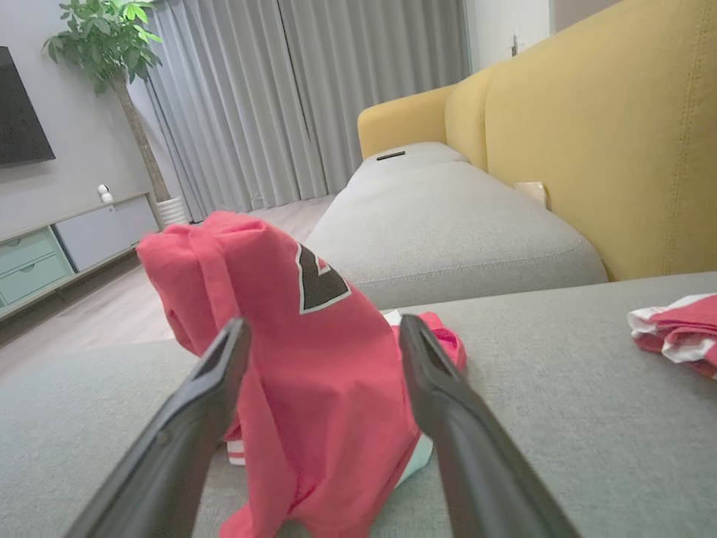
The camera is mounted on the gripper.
Of point (9, 302) and point (484, 464), the camera is farther from point (9, 302).
The camera's distance to point (211, 205) comes out to 157.1 in.
For point (56, 388) versus point (629, 130), closer to the camera is point (56, 388).
Point (570, 52) has a depth from the camera of 29.3 in.
Point (9, 302) lies at a distance from point (629, 130) of about 97.3 in.
The direct distance between point (484, 464) and point (211, 205) works out to 170.2 in.
As far as I can tell, point (37, 214) is 88.9 in from the camera.
